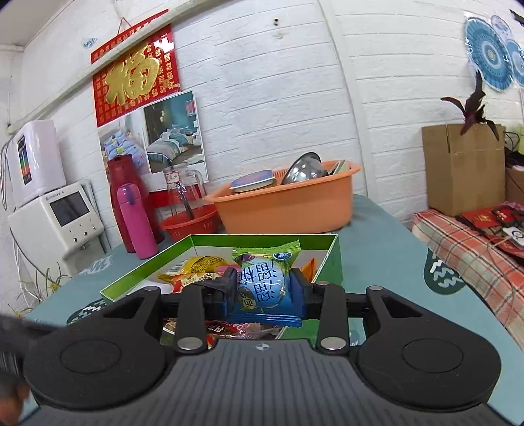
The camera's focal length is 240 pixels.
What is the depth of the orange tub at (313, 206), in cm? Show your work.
Actual size ≈ 26.5 cm
Edge pixels: (218, 210), (352, 195)
Apparent size = √((352 − 218)² + (210 − 195)²) = 135 px
Depth = focal length × actual size / apparent size = 240 × 26.5 / 135 = 47.1 cm
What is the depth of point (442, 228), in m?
0.48
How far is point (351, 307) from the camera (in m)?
0.08
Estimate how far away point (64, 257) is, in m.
0.59
